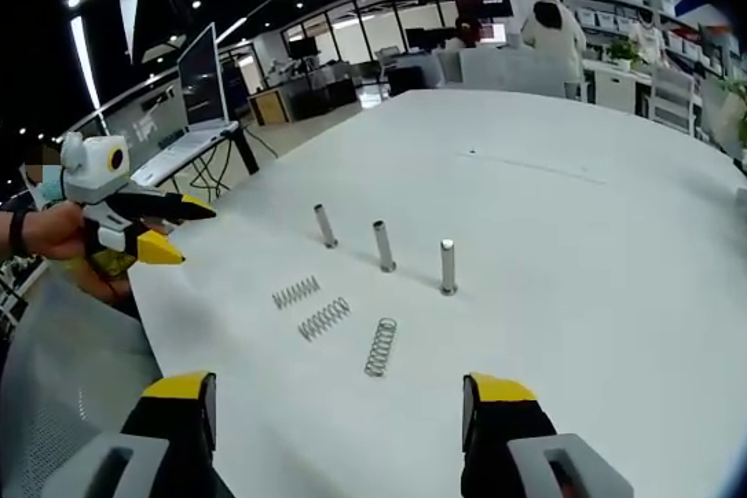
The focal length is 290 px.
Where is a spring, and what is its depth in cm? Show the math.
Pixel: (336, 311)
Edge pixels: (301, 335), (347, 303)
Apparent span = sqrt((347 - 301)**2 + (335 - 303)**2) = 56 px
Actual span ~ 5.5 cm
Distance = focal length * actual span / apparent span = 290 * 5.5 / 56 = 28.5 cm
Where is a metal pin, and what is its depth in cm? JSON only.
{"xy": [387, 266], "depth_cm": 30.9}
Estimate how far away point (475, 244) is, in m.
0.302
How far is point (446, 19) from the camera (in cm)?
442.3
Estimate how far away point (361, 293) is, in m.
0.298
